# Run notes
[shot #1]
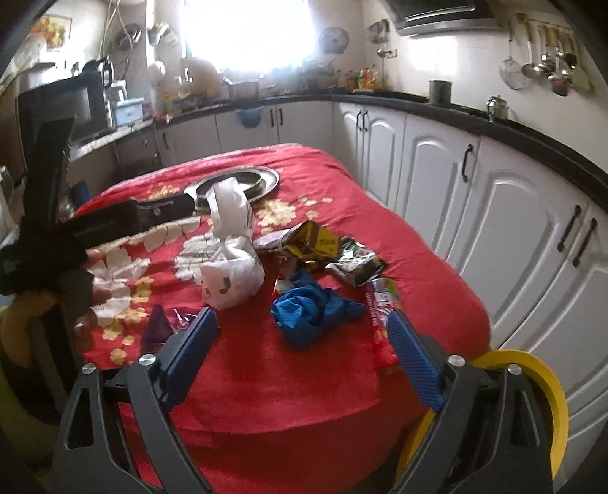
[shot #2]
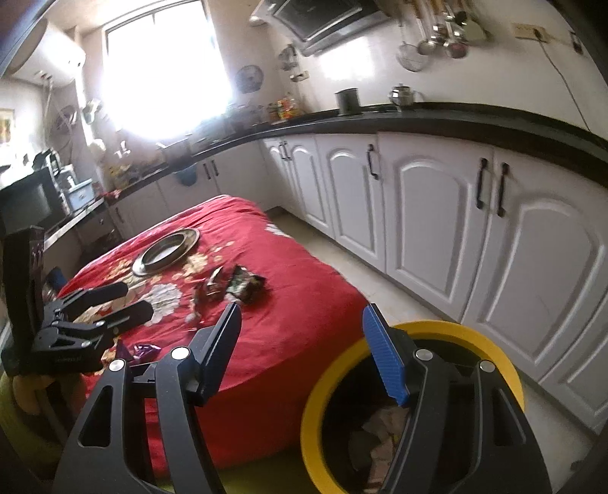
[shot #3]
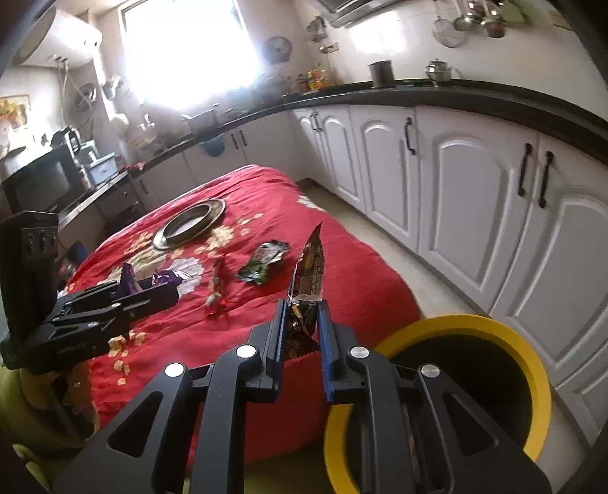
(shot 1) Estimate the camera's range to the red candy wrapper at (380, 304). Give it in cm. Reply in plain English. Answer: From where the picture was taken, the red candy wrapper at (380, 304) is about 19.0 cm away.
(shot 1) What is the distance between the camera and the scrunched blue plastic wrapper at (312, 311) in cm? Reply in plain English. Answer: Looking through the camera, the scrunched blue plastic wrapper at (312, 311) is about 18.2 cm away.
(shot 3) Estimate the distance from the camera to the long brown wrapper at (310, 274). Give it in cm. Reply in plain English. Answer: The z-distance from the camera to the long brown wrapper at (310, 274) is 12.9 cm.
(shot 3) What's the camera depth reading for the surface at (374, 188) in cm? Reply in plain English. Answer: Measured from the camera, the surface at (374, 188) is 100.8 cm away.
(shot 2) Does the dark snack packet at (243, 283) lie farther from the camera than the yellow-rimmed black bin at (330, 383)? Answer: Yes.
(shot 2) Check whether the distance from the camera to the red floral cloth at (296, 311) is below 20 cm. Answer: No.
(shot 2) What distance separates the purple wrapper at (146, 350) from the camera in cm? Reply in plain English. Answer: The image puts the purple wrapper at (146, 350) at a depth of 25.1 cm.
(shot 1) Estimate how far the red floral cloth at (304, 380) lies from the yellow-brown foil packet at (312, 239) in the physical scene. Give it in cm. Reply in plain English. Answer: Measured in 3D, the distance from the yellow-brown foil packet at (312, 239) to the red floral cloth at (304, 380) is 11.7 cm.
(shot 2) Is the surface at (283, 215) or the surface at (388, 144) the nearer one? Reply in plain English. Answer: Out of the surface at (283, 215) and the surface at (388, 144), closest to the camera is the surface at (388, 144).
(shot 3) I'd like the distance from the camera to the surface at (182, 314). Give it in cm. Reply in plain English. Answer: The depth of the surface at (182, 314) is 28.9 cm.
